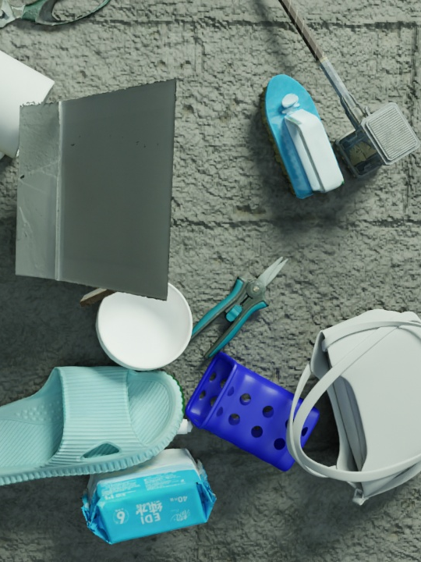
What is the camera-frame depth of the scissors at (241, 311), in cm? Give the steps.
Edge pixels: (287, 258), (206, 357)
True size parallel to the image plane ≈ 14.9 cm
Apparent size = √((287 − 206)² + (357 − 258)²) = 128 px
Focal length ≈ 720 px
Distance = focal length × true size ÷ apparent size = 720 × 14.9 ÷ 128 = 83.8 cm
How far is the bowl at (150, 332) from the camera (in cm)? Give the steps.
Edge pixels: (95, 326), (193, 326)
True size parallel to the image plane ≈ 10.9 cm
Apparent size = 193 − 95 = 98 px
Distance = focal length × true size ÷ apparent size = 720 × 10.9 ÷ 98 = 80.1 cm
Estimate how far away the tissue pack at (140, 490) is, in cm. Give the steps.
Edge pixels: (84, 518), (207, 475)
True size parallel to the image plane ≈ 14.4 cm
Apparent size = √((207 − 84)² + (518 − 475)²) = 130 px
Distance = focal length × true size ÷ apparent size = 720 × 14.4 ÷ 130 = 79.8 cm
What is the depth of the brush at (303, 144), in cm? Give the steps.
Edge pixels: (275, 75), (322, 192)
True size parallel to the image plane ≈ 13.9 cm
Apparent size = √((322 − 275)² + (192 − 75)²) = 126 px
Distance = focal length × true size ÷ apparent size = 720 × 13.9 ÷ 126 = 79.4 cm
